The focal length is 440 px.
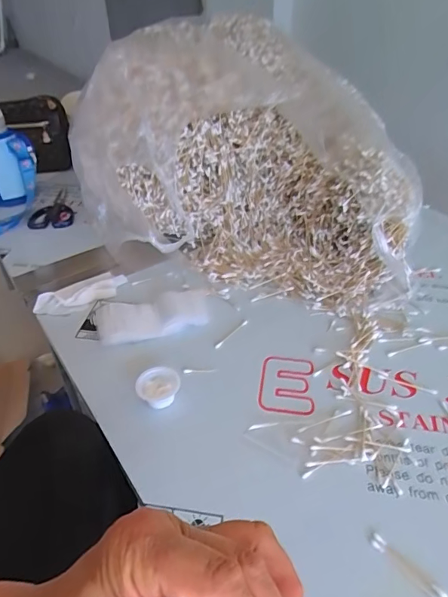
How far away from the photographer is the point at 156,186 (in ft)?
2.45

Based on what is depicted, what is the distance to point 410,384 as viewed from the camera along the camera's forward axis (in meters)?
0.57

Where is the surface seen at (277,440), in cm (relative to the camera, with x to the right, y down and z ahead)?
(6.3, 16.5, 51.0)

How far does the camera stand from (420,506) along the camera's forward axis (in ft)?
1.48

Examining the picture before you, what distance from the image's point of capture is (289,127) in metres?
0.83

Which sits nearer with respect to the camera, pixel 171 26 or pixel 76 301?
pixel 76 301

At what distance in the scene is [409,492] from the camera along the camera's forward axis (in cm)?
46.3

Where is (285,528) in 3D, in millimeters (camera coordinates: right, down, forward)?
(62, 232, 443)

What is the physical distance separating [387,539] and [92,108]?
2.431 feet

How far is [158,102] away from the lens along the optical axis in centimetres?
74.2

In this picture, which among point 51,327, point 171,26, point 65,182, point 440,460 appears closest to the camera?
point 440,460

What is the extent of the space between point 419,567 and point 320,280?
0.41 metres

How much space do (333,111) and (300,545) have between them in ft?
2.41

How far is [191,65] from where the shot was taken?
28.60 inches

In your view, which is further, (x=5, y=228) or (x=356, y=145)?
(x=5, y=228)

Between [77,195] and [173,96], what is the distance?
400 millimetres

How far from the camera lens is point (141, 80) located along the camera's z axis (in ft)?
2.43

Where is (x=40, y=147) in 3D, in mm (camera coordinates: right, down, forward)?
(-457, -376, 1092)

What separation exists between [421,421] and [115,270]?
0.54 meters

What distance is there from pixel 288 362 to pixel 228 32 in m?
0.58

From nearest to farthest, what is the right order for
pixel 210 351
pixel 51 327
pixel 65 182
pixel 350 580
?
pixel 350 580 < pixel 210 351 < pixel 51 327 < pixel 65 182

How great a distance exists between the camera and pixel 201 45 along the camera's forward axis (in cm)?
73.9

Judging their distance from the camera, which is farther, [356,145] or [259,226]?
[259,226]
